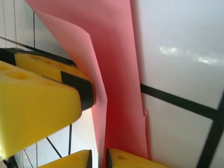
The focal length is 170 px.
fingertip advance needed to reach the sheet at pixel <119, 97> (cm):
1.0
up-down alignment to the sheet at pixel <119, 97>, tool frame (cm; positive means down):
-3.2
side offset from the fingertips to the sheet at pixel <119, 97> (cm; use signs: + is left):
-1.0
